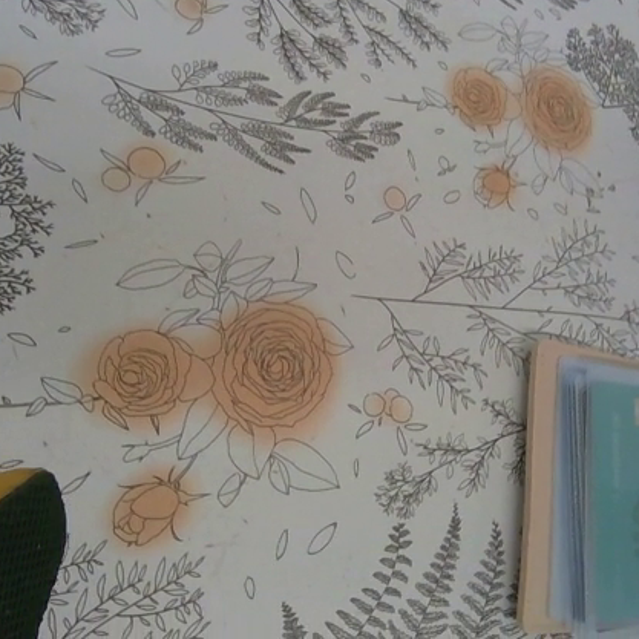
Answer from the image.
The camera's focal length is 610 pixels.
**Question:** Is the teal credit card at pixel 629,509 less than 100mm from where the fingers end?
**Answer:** nope

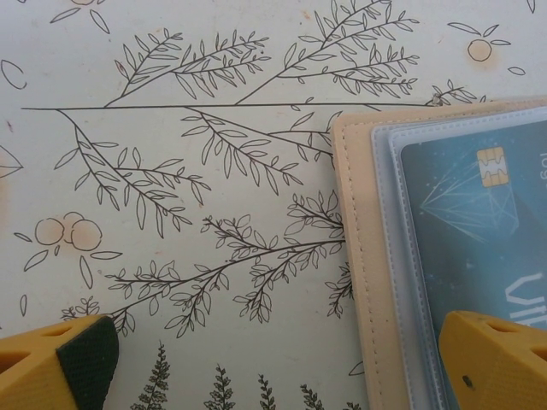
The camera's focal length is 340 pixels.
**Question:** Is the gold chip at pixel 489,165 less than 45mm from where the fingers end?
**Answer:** nope

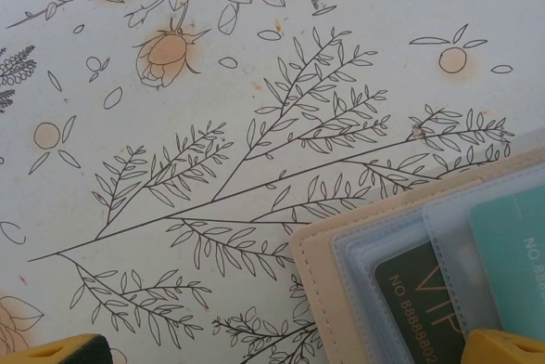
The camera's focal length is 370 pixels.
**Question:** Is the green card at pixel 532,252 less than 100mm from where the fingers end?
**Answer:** yep

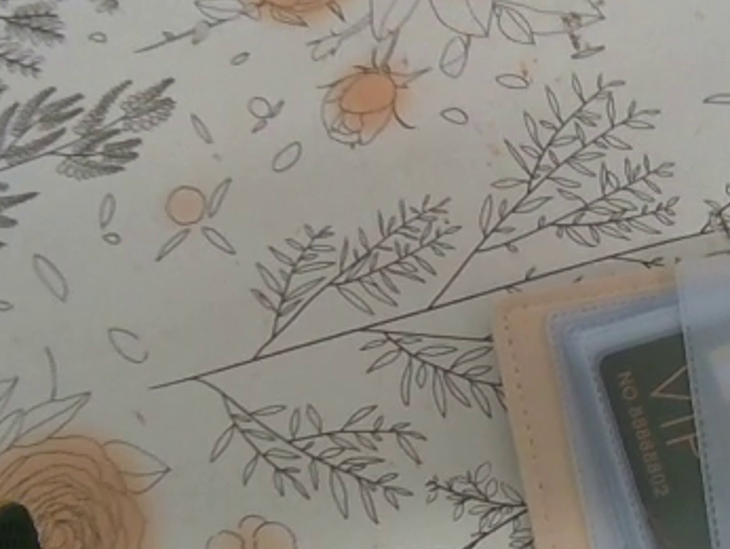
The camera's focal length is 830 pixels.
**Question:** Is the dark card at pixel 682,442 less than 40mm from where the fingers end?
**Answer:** nope

